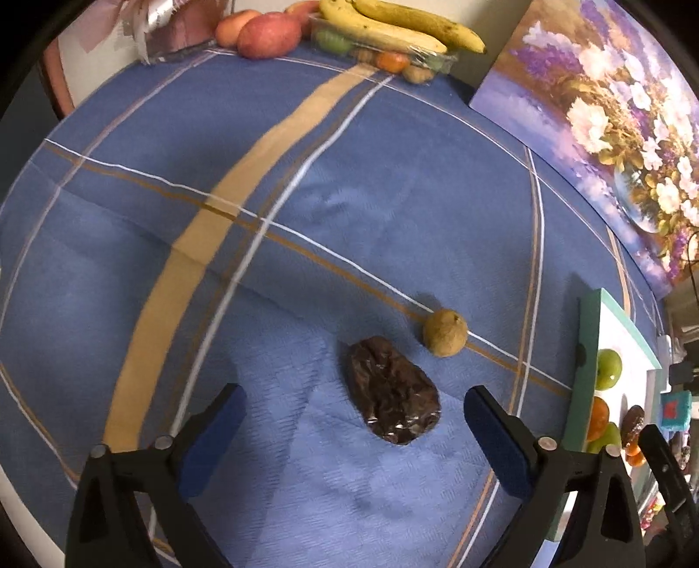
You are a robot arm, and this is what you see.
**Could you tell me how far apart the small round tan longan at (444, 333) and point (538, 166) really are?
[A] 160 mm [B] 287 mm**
B

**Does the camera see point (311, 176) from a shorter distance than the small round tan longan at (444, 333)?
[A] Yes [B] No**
B

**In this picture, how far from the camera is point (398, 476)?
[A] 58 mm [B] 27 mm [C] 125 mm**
C

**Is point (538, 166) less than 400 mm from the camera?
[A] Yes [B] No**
A

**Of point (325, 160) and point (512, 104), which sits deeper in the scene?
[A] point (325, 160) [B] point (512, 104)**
B

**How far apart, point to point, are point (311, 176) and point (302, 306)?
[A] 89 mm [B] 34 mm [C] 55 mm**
A

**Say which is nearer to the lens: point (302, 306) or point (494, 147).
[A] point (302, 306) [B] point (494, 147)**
A

